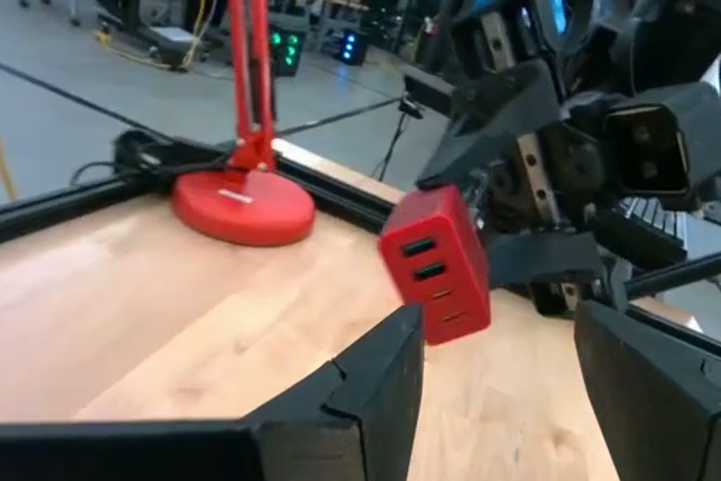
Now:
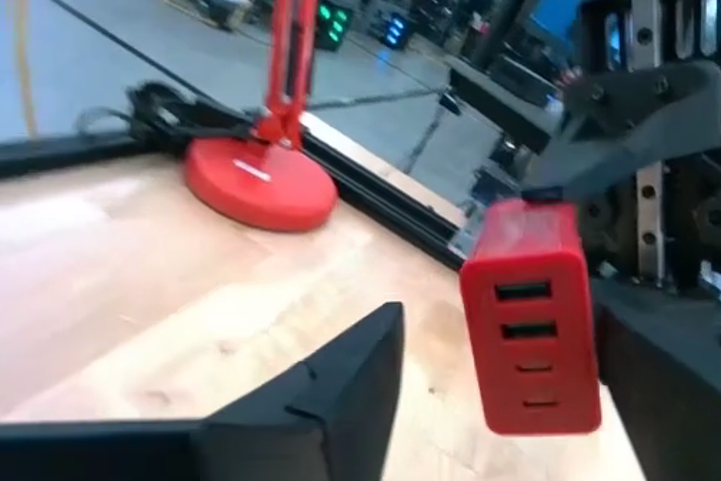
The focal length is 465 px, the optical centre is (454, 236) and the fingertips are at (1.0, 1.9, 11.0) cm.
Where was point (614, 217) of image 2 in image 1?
[516, 183]
